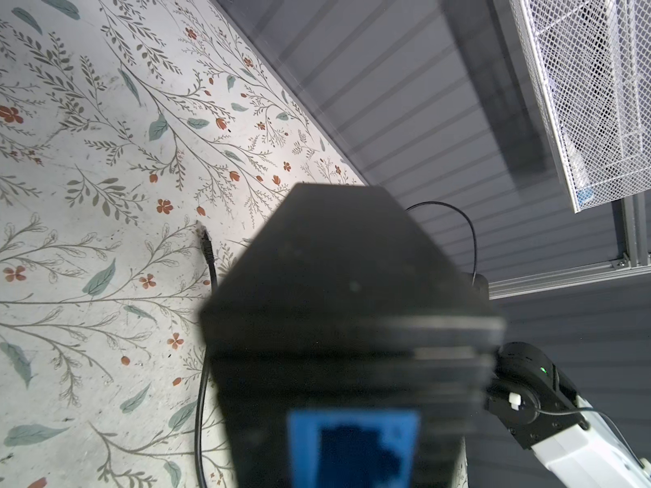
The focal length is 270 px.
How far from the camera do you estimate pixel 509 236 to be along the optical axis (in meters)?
0.73

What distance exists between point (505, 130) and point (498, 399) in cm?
48.3

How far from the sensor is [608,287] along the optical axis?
27.73 inches

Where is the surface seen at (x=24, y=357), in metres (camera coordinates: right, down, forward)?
(-0.223, 0.079, 0.212)

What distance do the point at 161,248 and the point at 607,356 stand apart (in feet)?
3.15

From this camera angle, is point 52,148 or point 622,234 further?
point 622,234

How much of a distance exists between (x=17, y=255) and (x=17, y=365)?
0.08 metres

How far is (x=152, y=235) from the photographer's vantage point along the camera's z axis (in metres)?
0.29

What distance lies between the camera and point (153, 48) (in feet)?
1.16

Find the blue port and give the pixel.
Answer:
(354,448)

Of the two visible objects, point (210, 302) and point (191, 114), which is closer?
point (210, 302)

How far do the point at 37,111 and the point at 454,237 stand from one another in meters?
0.83

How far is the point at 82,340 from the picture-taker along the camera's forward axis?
0.776 ft

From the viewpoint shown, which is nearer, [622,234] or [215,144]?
[215,144]

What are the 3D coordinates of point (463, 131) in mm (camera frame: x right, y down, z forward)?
(284, -216, 549)

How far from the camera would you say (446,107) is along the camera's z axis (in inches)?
20.54

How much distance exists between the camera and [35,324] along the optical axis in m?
0.22

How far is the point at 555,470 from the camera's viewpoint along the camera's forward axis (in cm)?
23.7
